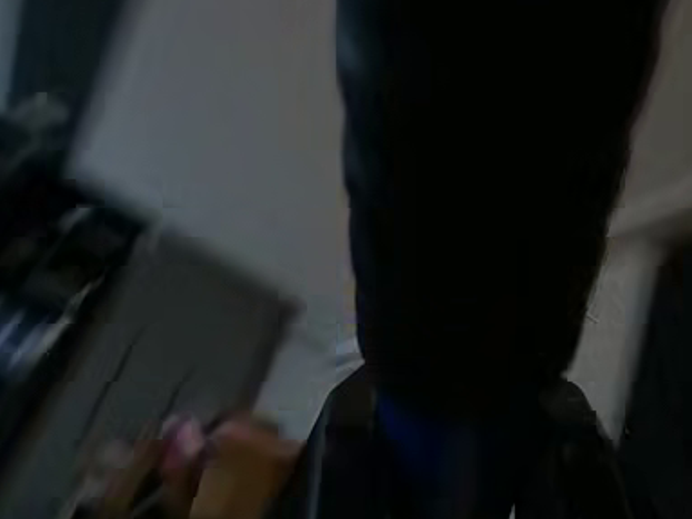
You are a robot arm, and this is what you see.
<question>distance from camera to pixel <586, 447>? (Unit: inches) No need to be exact.</question>
<answer>Close to 3 inches.</answer>
<question>Find the distance between pixel <617, 136> and the camera. (Unit: inches) No need to be exact.</question>
<answer>About 3 inches from the camera.</answer>
<question>Estimate the distance from the camera to pixel <593, 420>. (Unit: inches) No need to be exact.</question>
<answer>Roughly 3 inches from the viewpoint.</answer>
